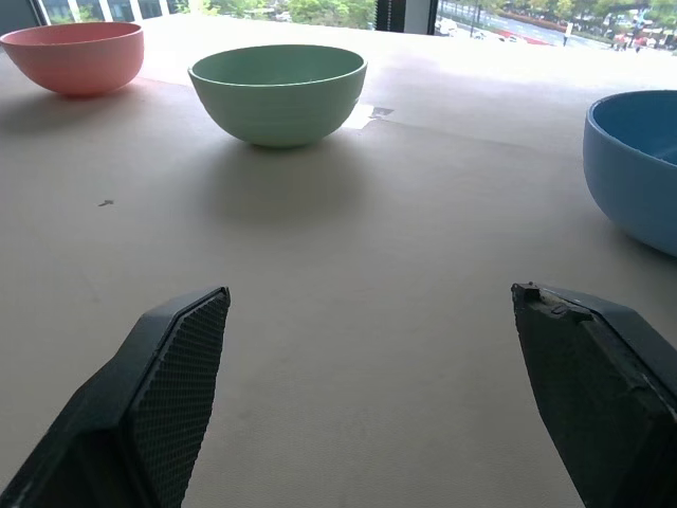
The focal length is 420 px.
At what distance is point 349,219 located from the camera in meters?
0.240

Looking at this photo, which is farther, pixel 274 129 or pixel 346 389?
pixel 274 129

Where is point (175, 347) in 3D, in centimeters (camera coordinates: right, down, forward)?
(-2.7, 1.6, 7.0)

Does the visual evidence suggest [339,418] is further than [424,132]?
No

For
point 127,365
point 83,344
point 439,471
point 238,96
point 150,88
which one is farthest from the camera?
point 150,88

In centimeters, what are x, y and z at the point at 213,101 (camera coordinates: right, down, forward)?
(-8.2, -10.5, 28.5)

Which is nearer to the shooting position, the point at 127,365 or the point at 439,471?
the point at 127,365

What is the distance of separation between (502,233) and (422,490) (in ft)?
0.484

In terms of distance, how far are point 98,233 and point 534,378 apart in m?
0.227

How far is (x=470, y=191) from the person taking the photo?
0.265 meters

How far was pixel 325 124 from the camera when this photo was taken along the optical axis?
299mm

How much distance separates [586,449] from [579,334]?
0.019 meters

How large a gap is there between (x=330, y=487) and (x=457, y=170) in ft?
0.739

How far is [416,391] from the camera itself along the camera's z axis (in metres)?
0.147

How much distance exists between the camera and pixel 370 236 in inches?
8.96

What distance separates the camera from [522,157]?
30.6 cm

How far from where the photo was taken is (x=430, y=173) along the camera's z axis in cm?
28.6

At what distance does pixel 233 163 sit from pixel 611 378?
0.274 m

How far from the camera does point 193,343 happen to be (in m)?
0.078

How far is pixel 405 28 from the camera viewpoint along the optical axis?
0.818 meters

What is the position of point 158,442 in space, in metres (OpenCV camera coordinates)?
(-0.027, 0.029, 0.064)

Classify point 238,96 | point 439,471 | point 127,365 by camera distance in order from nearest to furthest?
point 127,365
point 439,471
point 238,96

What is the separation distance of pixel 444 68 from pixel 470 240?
364mm
